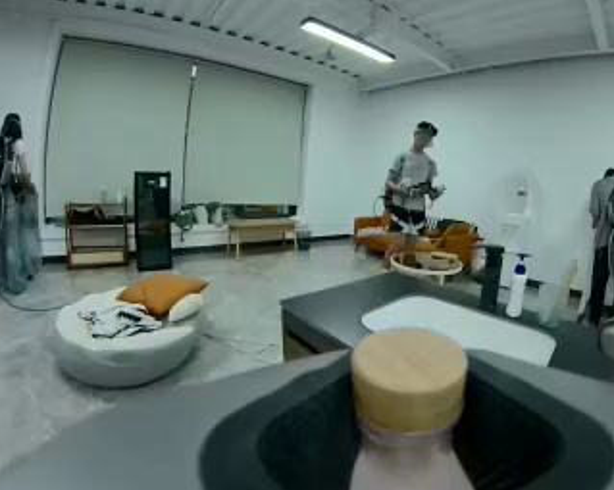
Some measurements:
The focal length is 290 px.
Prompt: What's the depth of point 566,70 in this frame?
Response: around 1.87 metres

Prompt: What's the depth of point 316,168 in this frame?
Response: around 4.40 metres

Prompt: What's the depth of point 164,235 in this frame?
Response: around 3.12 metres

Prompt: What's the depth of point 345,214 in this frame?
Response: around 4.83 metres

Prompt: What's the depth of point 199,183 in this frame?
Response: around 3.85 metres

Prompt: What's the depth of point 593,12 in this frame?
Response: around 1.06 metres

